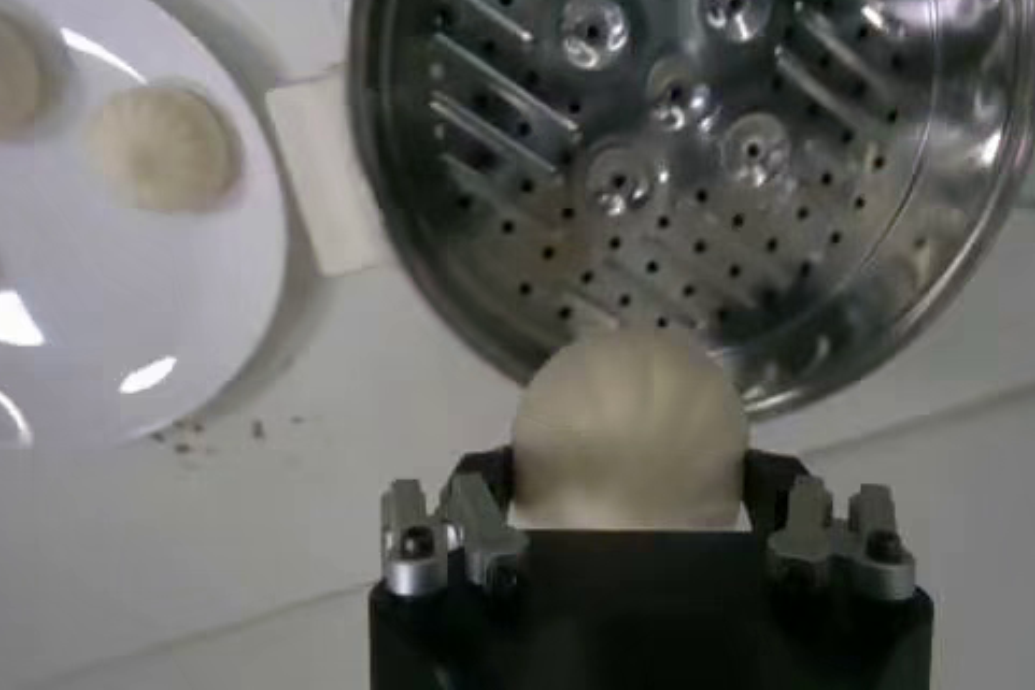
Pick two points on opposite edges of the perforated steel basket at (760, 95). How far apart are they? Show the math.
Physical size ≈ 28.7 cm
Edges: (362, 160), (1025, 160)
Apparent size = 1025 − 362 = 663 px
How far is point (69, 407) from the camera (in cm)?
49.2
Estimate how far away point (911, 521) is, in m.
0.505
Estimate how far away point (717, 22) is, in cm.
35.0
